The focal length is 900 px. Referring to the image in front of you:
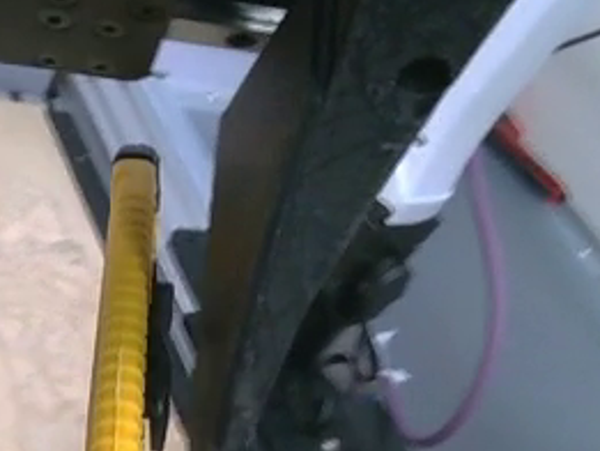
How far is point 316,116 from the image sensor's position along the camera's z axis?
0.412ft

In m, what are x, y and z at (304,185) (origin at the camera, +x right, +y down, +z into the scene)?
(0.000, -0.005, 0.130)

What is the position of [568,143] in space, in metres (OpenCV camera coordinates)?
(0.713, -0.209, 2.611)

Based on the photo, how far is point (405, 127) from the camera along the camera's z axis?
0.428 ft

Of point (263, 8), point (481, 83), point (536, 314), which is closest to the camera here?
point (263, 8)

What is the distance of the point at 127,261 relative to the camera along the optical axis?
0.150 metres

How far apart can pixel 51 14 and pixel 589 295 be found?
829 mm

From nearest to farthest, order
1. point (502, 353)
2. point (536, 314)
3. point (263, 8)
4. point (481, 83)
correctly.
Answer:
point (263, 8) < point (481, 83) < point (502, 353) < point (536, 314)

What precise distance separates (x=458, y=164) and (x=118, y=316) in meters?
0.349

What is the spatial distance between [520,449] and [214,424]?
551 mm

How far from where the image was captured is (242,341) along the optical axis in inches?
5.60

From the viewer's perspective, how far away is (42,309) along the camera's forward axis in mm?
513

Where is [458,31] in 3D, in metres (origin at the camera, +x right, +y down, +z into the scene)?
(0.019, -0.024, 0.122)

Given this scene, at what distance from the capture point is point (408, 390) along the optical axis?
2.084ft

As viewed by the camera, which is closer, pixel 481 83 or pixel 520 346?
pixel 481 83

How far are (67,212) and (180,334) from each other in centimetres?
11.5

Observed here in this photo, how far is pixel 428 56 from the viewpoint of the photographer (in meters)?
0.124

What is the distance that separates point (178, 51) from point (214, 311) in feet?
2.130

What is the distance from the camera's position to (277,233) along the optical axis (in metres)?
0.134

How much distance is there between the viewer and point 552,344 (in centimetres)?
80.1

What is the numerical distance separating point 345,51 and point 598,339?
79.3 centimetres
